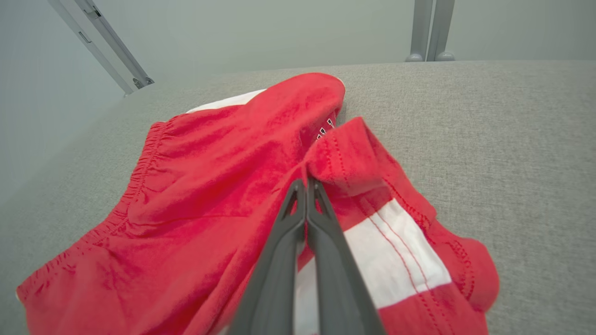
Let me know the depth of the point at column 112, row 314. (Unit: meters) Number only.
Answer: 0.117
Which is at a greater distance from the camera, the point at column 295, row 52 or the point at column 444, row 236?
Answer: point at column 295, row 52
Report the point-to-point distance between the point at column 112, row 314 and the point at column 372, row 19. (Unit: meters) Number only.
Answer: 0.634
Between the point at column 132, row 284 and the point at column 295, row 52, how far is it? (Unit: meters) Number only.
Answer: 0.642
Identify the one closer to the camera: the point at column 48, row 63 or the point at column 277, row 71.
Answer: point at column 277, row 71
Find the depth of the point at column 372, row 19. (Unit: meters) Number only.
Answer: 0.514
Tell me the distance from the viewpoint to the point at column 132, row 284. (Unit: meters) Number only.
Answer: 0.140
